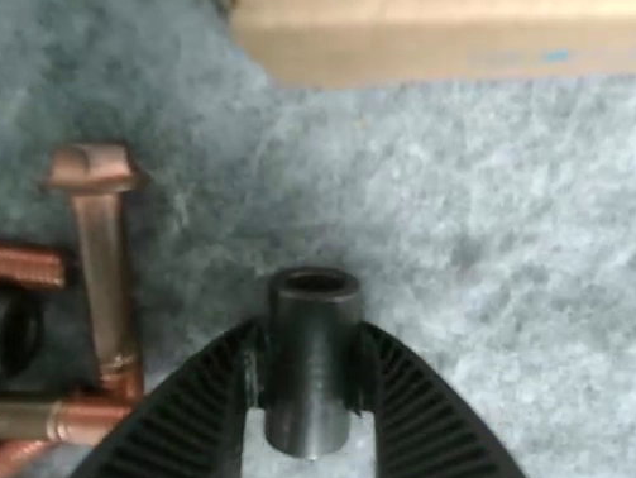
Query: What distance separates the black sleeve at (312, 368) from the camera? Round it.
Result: Around 4 in
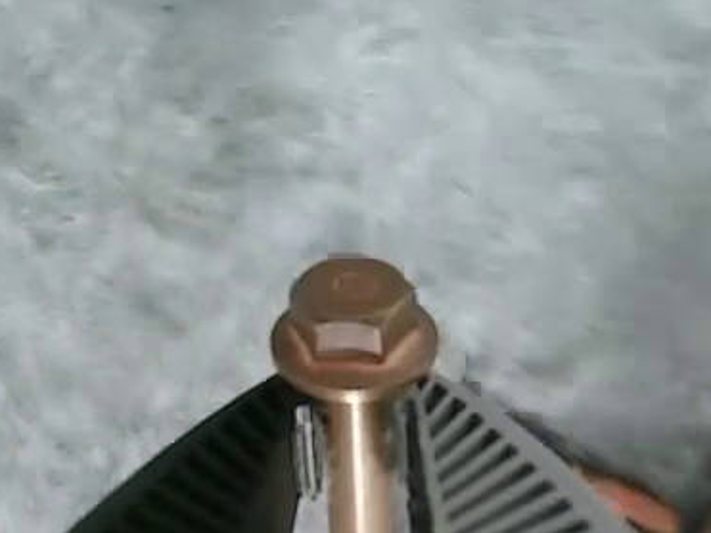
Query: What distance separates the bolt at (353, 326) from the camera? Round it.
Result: Around 5 in
